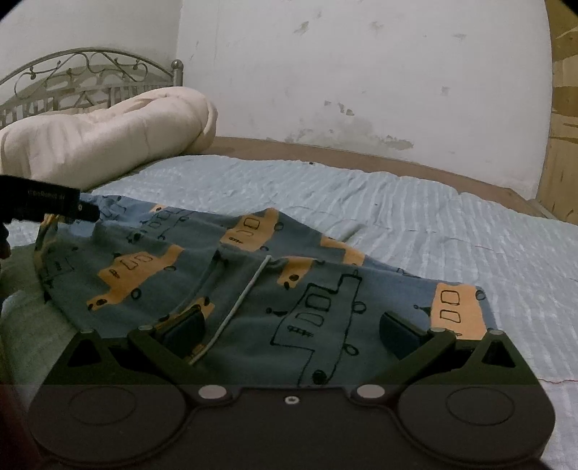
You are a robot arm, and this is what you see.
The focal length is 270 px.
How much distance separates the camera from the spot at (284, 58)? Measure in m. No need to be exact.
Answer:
Estimated at 1.24 m.
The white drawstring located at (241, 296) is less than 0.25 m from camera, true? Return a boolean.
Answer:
true
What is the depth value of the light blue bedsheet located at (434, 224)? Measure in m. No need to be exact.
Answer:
The light blue bedsheet located at (434, 224) sits about 0.32 m away.
